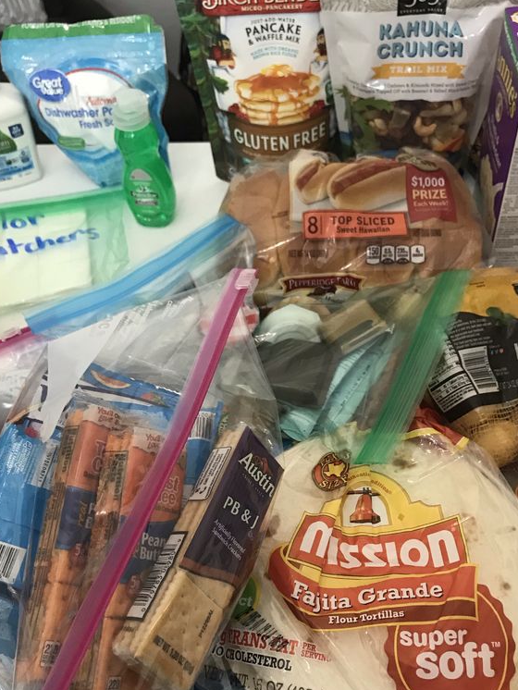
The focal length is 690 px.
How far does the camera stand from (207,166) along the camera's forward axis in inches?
39.5

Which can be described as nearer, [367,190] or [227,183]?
[367,190]

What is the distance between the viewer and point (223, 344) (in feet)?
1.68

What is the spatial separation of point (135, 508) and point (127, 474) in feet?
0.12

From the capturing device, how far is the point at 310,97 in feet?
2.81

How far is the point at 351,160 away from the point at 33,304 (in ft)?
1.39

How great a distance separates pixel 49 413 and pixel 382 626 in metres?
0.30

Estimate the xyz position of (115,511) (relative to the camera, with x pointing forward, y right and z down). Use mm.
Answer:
(444, -93, 107)

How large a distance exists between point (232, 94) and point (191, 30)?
0.09m

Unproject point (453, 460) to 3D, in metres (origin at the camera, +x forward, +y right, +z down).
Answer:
(0.59, 0.17, 0.10)

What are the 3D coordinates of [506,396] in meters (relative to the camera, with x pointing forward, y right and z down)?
(0.62, 0.23, 0.05)

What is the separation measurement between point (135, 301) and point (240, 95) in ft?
1.04

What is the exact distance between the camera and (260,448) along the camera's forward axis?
0.49 metres

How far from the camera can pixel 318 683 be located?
50 centimetres

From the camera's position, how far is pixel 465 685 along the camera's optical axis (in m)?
0.49

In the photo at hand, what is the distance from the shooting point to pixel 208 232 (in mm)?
807

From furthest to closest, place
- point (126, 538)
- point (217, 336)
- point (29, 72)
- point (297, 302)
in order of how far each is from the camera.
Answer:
point (29, 72)
point (297, 302)
point (217, 336)
point (126, 538)

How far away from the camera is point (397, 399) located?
637mm

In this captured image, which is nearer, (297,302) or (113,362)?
(113,362)

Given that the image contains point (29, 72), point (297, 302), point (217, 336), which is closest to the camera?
point (217, 336)

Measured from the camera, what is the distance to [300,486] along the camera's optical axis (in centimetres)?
59

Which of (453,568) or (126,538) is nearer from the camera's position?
(126,538)

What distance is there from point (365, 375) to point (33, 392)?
30 cm
